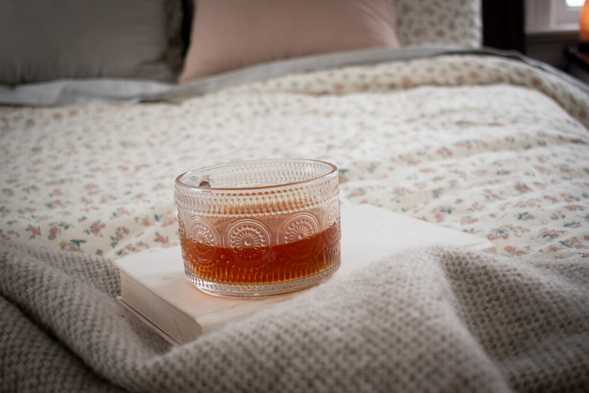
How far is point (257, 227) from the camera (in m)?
0.466
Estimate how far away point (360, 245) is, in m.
0.523
